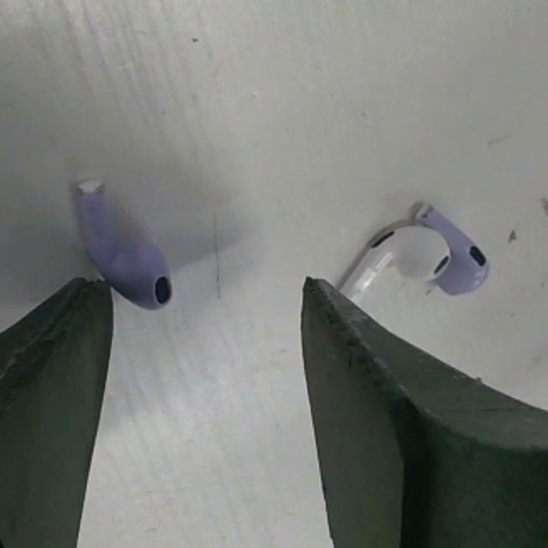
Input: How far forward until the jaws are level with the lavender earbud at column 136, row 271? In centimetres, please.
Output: 0.5 cm
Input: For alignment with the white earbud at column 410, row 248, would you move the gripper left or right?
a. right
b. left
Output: a
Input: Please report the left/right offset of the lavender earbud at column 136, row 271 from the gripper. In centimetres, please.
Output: 1.5 cm to the left
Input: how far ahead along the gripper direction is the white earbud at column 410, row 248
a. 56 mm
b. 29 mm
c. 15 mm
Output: b
